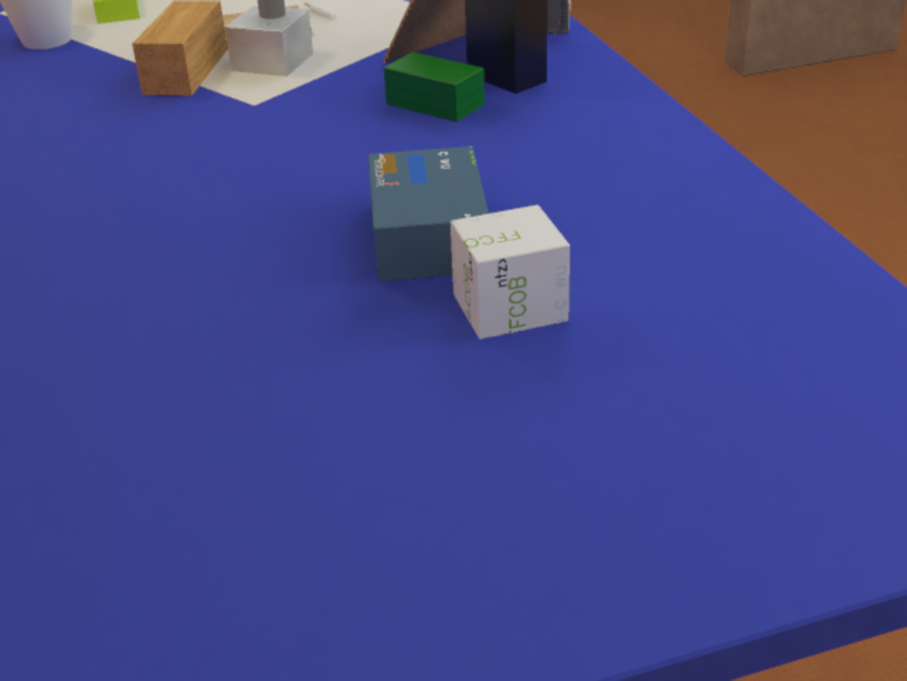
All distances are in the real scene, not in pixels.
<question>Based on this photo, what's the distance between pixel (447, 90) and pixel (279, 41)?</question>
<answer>approx. 0.206 meters</answer>
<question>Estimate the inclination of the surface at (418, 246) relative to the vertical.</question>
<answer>approx. 0°</answer>
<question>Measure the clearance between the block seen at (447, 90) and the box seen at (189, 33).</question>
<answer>approx. 0.196 meters</answer>
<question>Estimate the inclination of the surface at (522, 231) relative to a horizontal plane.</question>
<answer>approx. 0°</answer>
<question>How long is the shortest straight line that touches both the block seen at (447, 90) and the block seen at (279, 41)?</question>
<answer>approx. 0.131 meters</answer>
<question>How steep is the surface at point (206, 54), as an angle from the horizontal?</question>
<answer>approx. 90°</answer>
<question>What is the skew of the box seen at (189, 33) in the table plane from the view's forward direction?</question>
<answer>approx. 9°</answer>
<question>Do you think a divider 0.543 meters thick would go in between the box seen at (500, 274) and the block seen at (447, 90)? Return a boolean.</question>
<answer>false</answer>
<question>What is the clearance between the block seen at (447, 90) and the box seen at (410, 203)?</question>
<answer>approx. 0.145 meters</answer>
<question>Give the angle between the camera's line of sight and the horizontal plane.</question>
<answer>approx. 34°</answer>
